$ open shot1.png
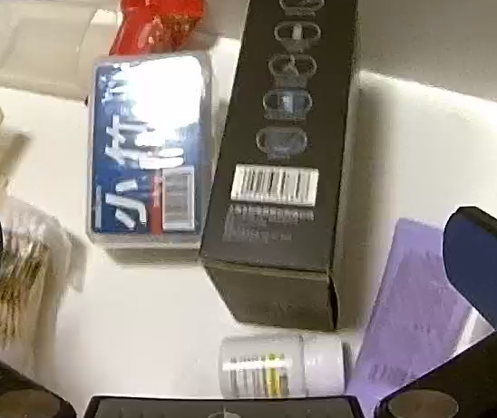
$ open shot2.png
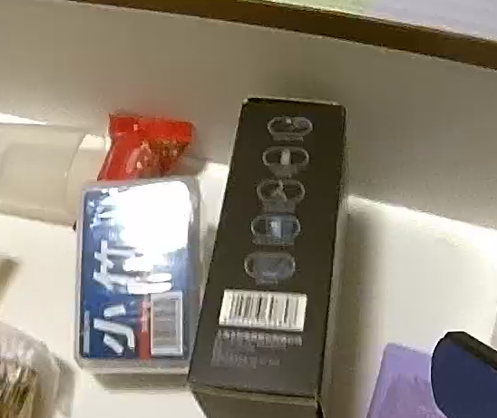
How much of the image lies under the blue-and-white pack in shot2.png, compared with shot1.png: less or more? less
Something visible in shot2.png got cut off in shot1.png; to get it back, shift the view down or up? up
